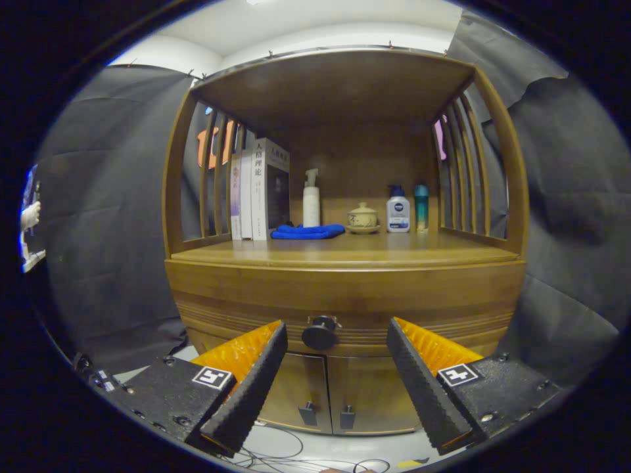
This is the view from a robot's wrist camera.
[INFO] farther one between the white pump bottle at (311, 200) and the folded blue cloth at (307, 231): The white pump bottle
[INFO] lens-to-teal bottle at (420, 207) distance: 20 inches
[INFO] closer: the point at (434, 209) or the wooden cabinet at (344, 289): The wooden cabinet at (344, 289)
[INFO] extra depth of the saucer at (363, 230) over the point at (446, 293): 12 inches
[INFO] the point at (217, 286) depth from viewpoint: 11 inches
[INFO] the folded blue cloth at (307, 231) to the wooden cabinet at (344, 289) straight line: 10 inches
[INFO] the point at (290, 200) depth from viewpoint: 24 inches
